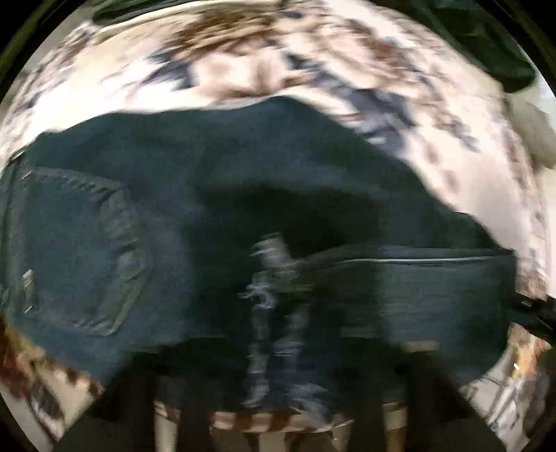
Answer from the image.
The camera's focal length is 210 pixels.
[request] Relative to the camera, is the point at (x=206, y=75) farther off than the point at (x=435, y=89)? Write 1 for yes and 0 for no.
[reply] 0
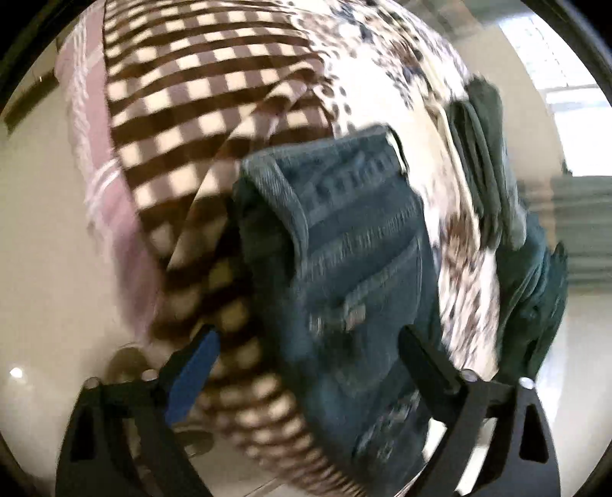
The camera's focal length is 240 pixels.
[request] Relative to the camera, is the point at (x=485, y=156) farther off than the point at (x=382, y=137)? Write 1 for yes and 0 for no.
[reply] 1
